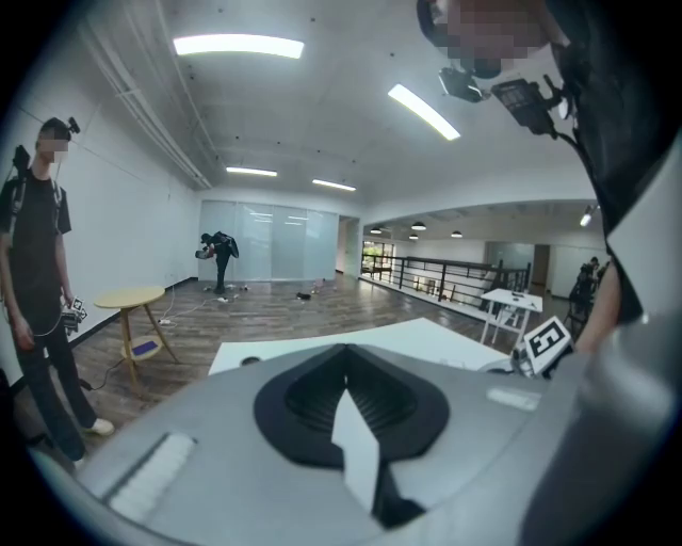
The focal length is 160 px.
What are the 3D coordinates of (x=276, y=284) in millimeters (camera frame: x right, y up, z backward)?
(-1772, -387, -4148)

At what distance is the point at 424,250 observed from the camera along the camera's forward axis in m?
4.860

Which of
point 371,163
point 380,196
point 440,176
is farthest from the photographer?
point 380,196

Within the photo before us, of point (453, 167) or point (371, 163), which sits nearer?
point (453, 167)

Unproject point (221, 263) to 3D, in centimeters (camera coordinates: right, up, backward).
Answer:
(-249.2, 11.9, -287.4)

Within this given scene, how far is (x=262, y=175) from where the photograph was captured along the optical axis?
3944mm

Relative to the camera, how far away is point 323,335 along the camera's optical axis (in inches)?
74.54

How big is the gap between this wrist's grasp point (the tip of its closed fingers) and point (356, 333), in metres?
0.519

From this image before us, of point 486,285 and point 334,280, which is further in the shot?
point 334,280

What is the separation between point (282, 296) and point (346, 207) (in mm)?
3574

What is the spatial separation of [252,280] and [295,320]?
108.29 inches

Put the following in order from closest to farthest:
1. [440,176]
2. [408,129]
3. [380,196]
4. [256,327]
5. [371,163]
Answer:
[256,327]
[408,129]
[440,176]
[371,163]
[380,196]

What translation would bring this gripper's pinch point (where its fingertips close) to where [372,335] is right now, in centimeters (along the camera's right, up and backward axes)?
(10.2, -19.2, -46.6)

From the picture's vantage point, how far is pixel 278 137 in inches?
112.27

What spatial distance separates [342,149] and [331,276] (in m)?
3.669

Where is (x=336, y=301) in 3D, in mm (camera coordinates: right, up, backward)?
(-133, -629, -3190)

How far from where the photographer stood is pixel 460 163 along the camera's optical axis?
2435 mm

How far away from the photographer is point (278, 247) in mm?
4428

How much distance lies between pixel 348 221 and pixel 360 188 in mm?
1249

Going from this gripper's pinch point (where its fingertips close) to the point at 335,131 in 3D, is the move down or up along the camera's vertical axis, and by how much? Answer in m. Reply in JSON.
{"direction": "up", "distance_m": 2.933}

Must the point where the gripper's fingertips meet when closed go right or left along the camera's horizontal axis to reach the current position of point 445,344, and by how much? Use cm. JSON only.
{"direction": "right", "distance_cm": 37.3}

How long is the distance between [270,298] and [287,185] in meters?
3.289

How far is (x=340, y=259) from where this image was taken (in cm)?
628.9

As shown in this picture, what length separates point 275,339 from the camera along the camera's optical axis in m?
1.686

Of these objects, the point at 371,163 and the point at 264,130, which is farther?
the point at 371,163

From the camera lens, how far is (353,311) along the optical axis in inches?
106.34

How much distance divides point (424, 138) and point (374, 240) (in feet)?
10.817
